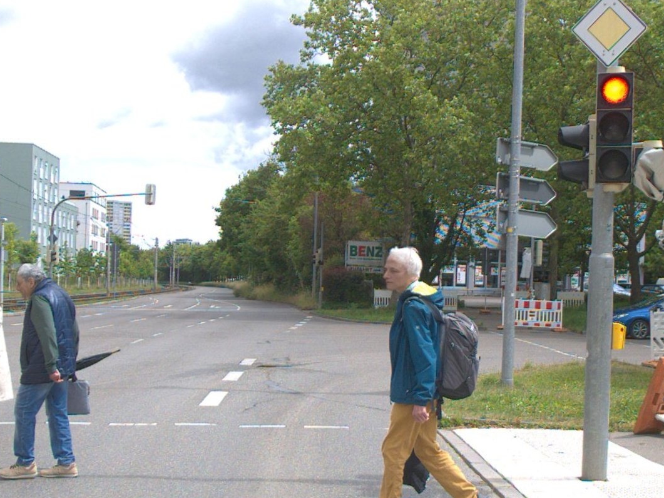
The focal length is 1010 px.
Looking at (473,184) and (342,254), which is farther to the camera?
(342,254)

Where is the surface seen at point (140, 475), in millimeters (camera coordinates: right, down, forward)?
(-1531, 1722, 7993)

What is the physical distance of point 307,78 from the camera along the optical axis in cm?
4491

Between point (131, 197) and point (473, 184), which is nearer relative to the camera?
point (473, 184)

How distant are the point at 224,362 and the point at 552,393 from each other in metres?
7.34

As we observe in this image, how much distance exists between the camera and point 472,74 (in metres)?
47.9

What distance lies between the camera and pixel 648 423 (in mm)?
10667

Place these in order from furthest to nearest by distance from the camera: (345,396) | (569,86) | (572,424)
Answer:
1. (569,86)
2. (345,396)
3. (572,424)

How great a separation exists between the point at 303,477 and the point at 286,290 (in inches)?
2651

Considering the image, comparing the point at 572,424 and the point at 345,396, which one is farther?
the point at 345,396

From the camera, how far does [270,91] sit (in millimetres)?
44386

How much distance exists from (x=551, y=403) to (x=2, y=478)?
7090mm

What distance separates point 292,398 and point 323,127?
101 feet

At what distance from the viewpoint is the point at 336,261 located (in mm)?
55700

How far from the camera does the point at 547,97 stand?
1605 inches

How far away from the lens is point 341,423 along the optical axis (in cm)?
1116

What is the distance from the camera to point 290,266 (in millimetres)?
70758

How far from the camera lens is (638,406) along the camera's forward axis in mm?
12047

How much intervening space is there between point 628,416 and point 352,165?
3606cm

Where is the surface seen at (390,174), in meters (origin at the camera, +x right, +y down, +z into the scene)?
(2.61, -3.18, 45.51)

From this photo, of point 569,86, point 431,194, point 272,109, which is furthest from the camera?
point 431,194

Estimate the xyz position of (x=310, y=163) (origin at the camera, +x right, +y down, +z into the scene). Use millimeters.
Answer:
(-931, -3472, 43161)

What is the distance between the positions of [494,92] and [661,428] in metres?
32.7
